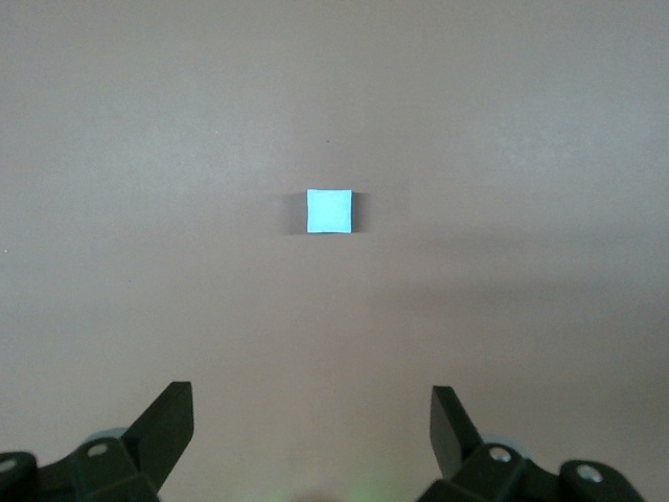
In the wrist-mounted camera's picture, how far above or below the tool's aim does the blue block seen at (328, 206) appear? Up by 0.094 m
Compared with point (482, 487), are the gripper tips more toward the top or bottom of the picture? Top
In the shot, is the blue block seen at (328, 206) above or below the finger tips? Above
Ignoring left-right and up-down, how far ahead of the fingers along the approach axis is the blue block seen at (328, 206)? Around 0.404 m
